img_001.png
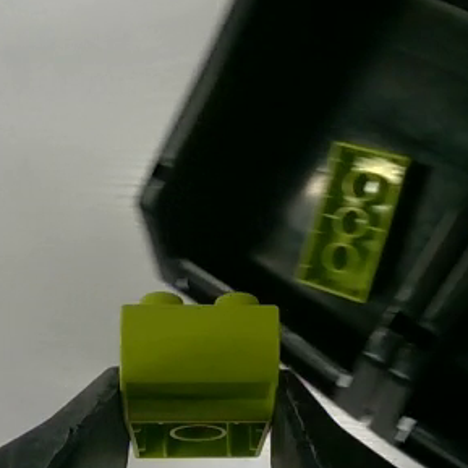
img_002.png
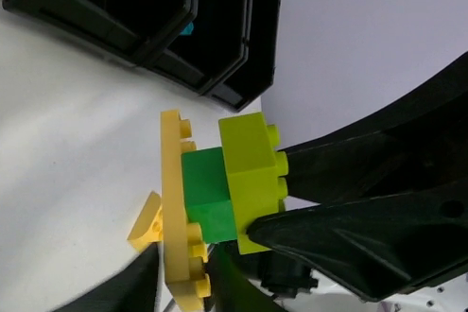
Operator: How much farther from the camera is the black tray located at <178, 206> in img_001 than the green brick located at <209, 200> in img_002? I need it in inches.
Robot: 5.0 inches.
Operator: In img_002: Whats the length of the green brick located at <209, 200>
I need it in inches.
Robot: 1.6 inches.
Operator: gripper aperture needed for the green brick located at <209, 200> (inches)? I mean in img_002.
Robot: 0.7 inches.
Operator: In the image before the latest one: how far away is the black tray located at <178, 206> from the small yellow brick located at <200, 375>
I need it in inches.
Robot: 5.9 inches.
